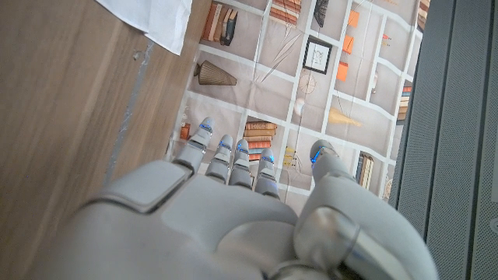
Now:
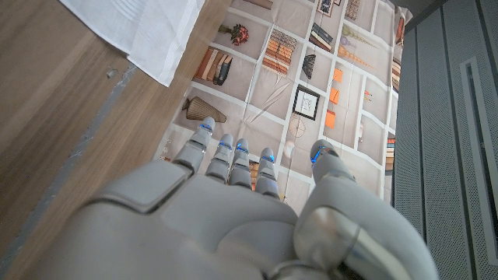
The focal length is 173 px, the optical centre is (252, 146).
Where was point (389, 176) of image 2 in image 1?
[400, 126]
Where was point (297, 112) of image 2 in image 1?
[307, 67]
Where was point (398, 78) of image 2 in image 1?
[425, 13]
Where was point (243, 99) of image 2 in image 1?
[251, 59]
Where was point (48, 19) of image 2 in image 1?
[91, 21]
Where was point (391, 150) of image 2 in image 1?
[406, 99]
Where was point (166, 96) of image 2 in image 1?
[179, 64]
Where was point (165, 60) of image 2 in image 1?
[175, 29]
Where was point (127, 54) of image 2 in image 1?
[145, 33]
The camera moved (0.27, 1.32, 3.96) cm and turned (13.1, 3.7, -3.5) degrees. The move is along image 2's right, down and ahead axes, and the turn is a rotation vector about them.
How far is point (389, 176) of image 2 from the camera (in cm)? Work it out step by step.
Match in image 1: (400, 126)
Lens distortion: small
With the camera's turn undone = (400, 126) rotated by (-13.1, -3.7, 3.5) degrees = (382, 174)
Shift in x = 382 - 389 = -7 px, too small to triangulate
Depth ≈ 69.9 cm
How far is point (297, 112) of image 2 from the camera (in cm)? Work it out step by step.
Match in image 1: (307, 67)
Lens distortion: small, but non-square pixels can throw off triangulation
Depth ≈ 63.3 cm
